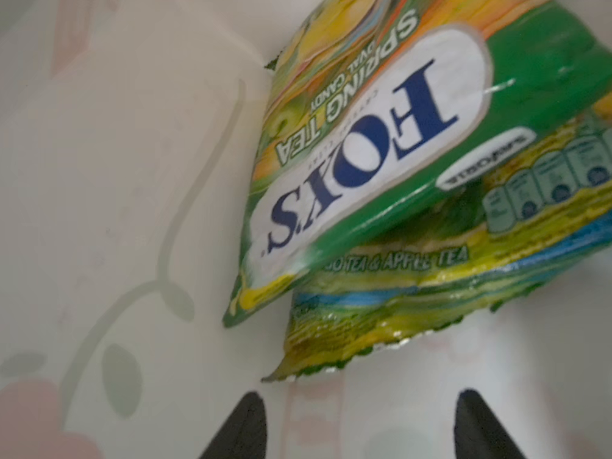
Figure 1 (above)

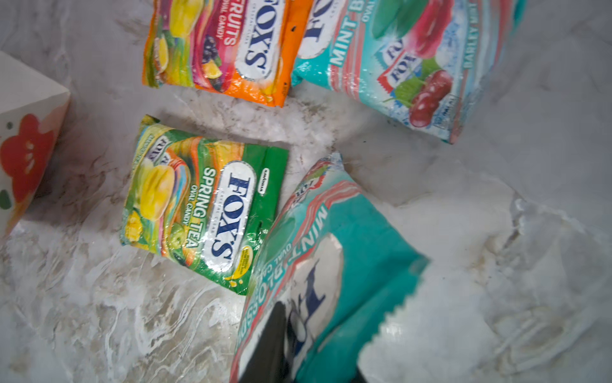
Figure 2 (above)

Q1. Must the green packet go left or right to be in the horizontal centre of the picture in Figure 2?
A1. right

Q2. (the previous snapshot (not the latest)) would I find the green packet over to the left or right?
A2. right

